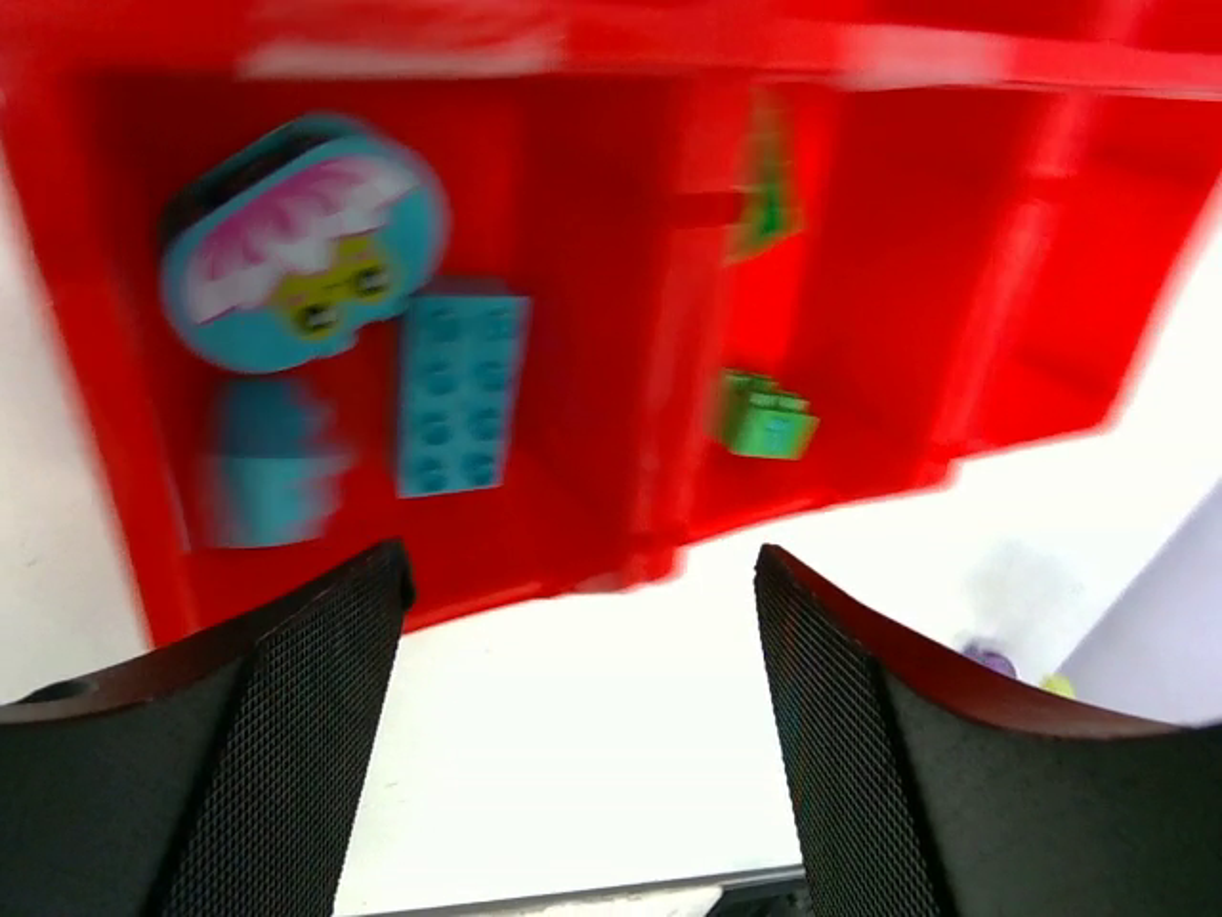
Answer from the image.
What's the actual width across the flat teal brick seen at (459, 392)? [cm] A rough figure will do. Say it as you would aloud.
Three centimetres
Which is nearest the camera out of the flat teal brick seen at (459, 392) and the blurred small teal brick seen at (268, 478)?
The blurred small teal brick
